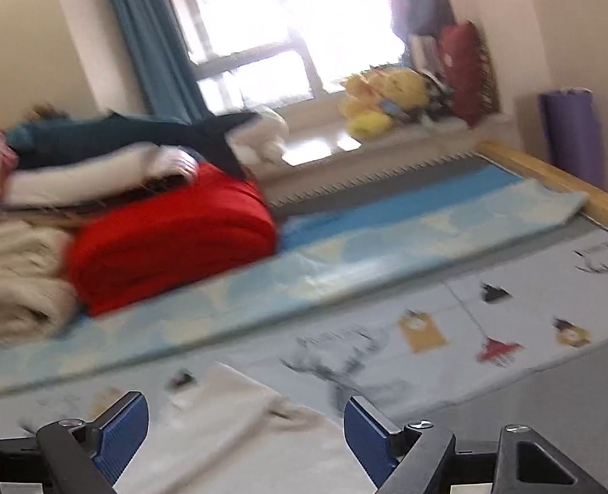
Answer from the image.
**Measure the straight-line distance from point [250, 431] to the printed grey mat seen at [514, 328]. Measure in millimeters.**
about 467 mm

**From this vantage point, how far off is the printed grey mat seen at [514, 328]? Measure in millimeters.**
about 678 mm

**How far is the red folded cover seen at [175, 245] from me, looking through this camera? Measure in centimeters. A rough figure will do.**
about 111 cm

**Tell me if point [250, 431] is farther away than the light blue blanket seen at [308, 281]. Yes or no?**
no

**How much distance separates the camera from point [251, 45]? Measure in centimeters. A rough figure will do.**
about 230 cm

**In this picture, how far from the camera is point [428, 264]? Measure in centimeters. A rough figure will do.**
about 93 cm

